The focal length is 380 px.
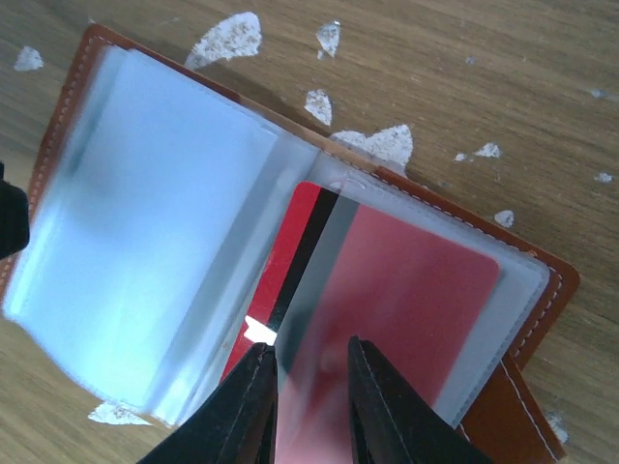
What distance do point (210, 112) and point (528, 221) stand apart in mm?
88

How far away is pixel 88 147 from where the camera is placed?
0.111 metres

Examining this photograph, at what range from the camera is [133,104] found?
4.18 inches

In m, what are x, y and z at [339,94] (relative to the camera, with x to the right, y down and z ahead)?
(0.008, -0.039, 0.106)

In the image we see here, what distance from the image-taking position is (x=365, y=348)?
8.7cm

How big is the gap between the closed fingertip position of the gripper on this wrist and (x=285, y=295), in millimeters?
19

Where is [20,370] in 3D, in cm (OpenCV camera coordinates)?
(-10.6, 5.0, 13.6)

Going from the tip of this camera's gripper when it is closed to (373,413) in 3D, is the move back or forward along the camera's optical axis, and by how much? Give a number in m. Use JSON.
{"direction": "back", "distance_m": 0.025}

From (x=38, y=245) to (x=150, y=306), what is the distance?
0.043 m

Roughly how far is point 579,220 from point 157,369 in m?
0.123

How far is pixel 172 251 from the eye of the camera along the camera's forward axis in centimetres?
10.7

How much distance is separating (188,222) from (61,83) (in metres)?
0.073

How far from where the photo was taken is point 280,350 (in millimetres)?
102

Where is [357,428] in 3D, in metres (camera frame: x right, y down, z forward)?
(0.011, 0.045, 0.086)

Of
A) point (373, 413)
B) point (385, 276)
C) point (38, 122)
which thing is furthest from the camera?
point (38, 122)

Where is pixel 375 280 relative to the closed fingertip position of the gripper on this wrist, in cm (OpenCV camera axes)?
(1.6, -2.1, -0.2)

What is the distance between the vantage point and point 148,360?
112 mm

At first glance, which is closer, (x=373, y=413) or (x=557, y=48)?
(x=373, y=413)

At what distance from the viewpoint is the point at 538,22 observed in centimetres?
9.4

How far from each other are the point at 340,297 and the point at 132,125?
0.247 feet

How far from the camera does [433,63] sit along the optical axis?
100 mm

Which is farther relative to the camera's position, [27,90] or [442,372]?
[27,90]

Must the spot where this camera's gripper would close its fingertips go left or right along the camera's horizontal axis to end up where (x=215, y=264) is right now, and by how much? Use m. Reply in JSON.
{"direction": "left", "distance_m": 0.027}

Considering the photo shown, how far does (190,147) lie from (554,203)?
97 mm

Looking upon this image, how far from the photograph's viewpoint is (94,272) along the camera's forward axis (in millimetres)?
113

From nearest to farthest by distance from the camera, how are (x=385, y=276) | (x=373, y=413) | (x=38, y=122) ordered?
(x=373, y=413) < (x=385, y=276) < (x=38, y=122)
